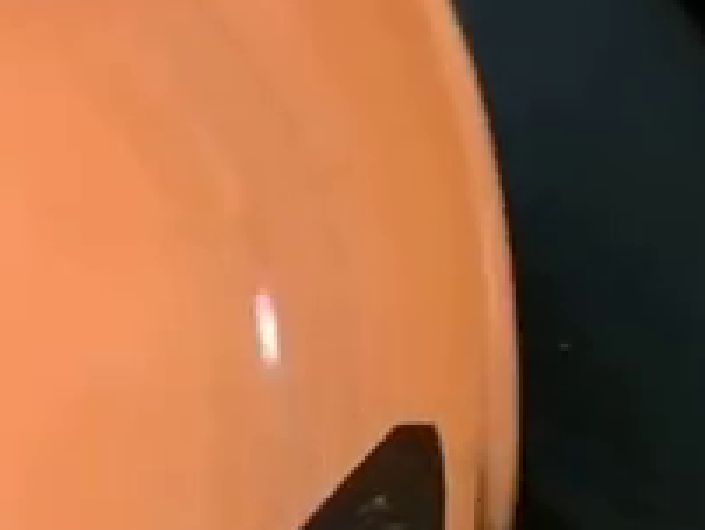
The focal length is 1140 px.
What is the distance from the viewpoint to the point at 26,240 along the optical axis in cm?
17.4

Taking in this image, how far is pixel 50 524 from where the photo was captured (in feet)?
0.525

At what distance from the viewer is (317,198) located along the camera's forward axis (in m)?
0.146

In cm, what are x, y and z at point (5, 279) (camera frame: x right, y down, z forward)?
(-5.3, 0.2, 17.4)

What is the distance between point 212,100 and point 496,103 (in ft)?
0.147

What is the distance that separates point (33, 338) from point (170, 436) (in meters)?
0.029

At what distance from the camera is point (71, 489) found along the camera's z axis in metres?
0.160

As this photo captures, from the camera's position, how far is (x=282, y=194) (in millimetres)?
151

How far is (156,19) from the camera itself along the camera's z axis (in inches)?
6.49

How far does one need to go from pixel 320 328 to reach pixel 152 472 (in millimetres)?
33

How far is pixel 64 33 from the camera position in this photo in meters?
0.174

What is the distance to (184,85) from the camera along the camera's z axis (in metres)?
0.163

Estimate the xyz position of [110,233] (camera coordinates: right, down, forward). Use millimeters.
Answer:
(-36, -5, 168)

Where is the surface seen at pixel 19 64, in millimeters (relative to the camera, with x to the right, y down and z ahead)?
(-52, -31, 178)

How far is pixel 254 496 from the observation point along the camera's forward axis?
146 mm
